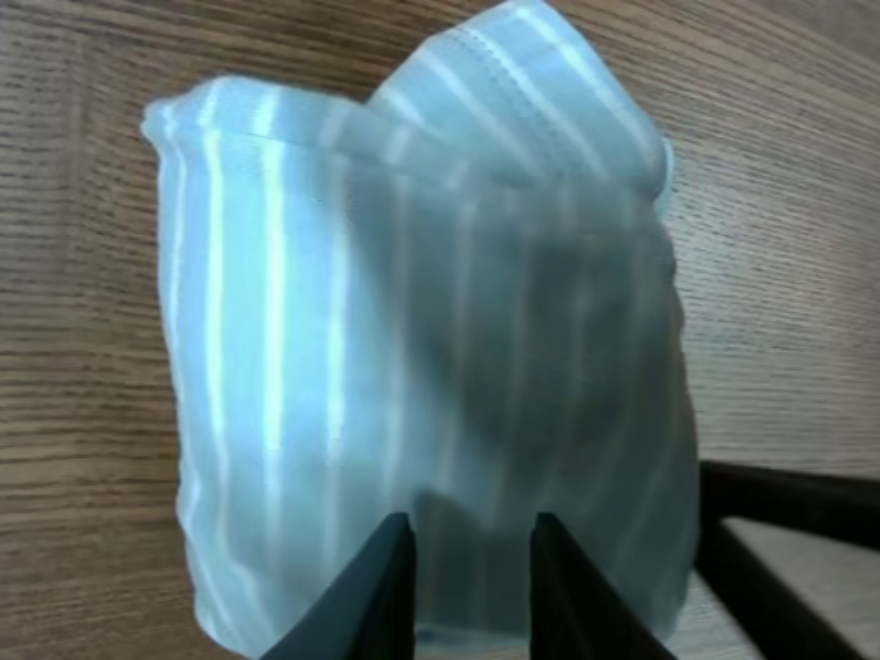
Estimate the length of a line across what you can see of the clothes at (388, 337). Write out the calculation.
True size ≈ 9.1 cm
Opposite edges: (170, 356), (682, 312)
Apparent size = √((682 − 170)² + (356 − 312)²) = 514 px
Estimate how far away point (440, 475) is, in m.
0.10
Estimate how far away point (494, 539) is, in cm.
10.7
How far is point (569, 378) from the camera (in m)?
0.10
